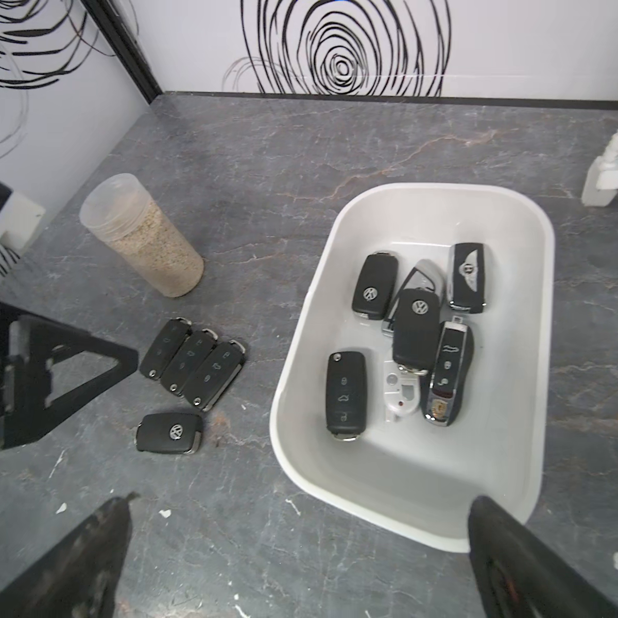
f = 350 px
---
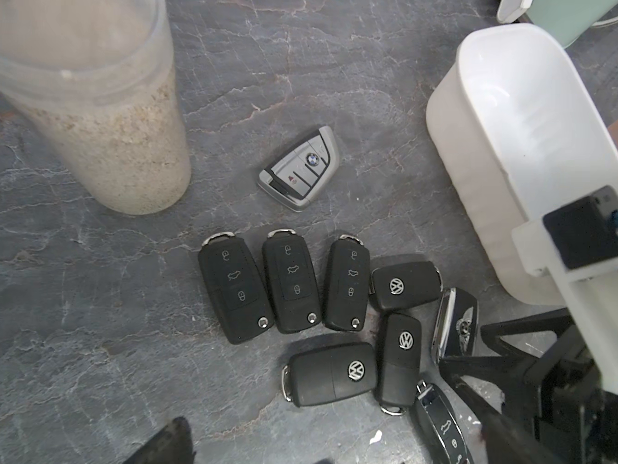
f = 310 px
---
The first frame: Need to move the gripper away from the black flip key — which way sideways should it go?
right
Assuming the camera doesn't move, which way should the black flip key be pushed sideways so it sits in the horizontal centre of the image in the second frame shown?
left
